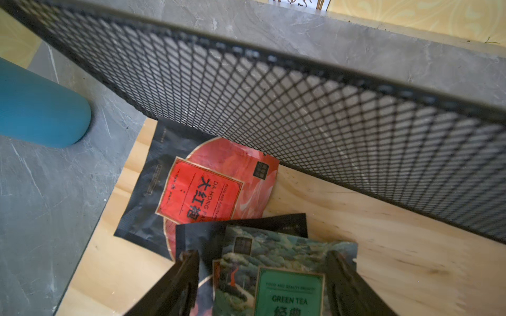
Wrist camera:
Q: Determine how far the end effector tips are from the green-labelled flat square tea bag at (290,276). Round it.
A: 2 cm
